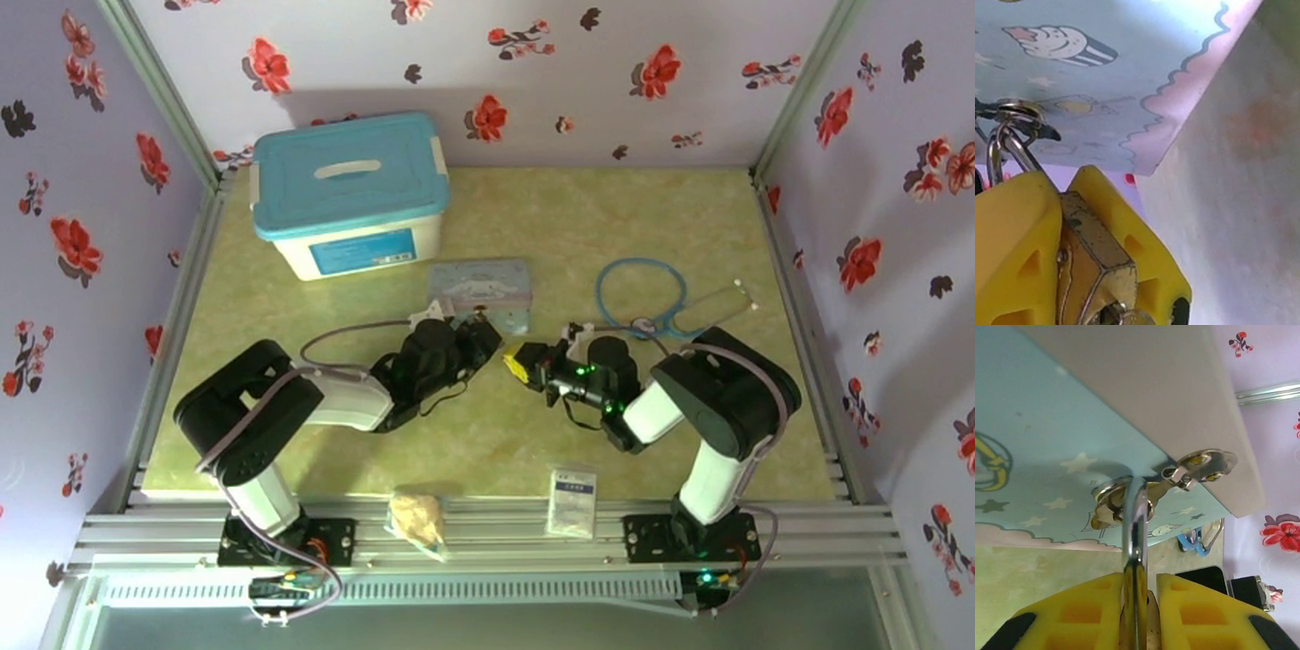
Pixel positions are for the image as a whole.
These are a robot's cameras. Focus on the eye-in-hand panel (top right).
[request] Of the two, pixel 1234,305 and pixel 1237,180, which is closest to the camera?
[reply] pixel 1237,180
[request] Which is nearest the camera out of pixel 1088,192 and pixel 1266,23?
[reply] pixel 1088,192
[request] Using depth, how far is pixel 1237,180 from pixel 1088,192? (Unit: mm) Number only.
[reply] 159
[request] Can you tell if pixel 1265,307 is closer to the camera than pixel 994,207? Reply YES or NO.
[reply] NO
